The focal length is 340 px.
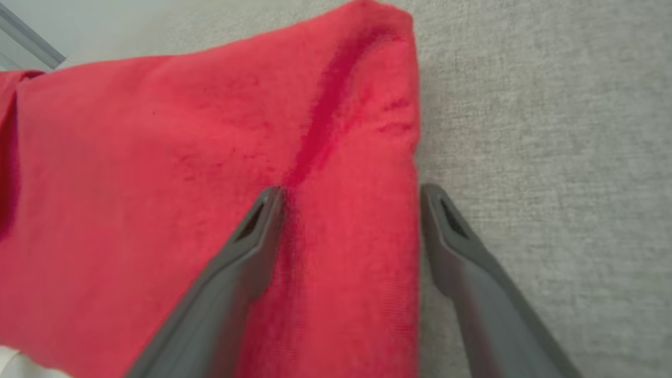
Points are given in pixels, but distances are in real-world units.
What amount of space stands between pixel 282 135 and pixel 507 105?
7.9 centimetres

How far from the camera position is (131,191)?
0.118m

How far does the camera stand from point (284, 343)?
0.305 feet

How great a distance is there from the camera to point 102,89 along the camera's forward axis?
0.432 ft

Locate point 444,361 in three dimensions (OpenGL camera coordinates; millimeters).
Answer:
(28, -44, -89)

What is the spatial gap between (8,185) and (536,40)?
0.226 meters

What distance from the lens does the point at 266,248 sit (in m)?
0.089

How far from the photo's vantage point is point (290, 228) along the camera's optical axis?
0.347 feet

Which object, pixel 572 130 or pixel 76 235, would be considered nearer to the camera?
pixel 572 130

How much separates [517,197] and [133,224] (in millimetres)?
125

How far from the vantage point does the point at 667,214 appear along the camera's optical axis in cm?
8.3

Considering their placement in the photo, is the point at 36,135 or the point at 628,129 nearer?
the point at 628,129

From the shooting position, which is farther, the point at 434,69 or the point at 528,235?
the point at 434,69

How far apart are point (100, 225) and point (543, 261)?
0.143m

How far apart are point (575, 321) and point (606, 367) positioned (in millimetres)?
11

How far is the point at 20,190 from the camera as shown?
0.140 m

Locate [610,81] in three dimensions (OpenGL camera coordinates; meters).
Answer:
(0.090, 0.035, -0.105)

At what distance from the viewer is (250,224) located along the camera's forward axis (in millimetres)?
93

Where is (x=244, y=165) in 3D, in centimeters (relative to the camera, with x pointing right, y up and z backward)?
(-3.0, 0.8, -11.1)

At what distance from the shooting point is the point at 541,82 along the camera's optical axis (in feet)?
0.380

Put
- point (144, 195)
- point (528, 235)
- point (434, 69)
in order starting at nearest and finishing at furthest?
point (528, 235), point (144, 195), point (434, 69)

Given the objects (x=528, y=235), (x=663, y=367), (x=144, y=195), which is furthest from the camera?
(x=144, y=195)
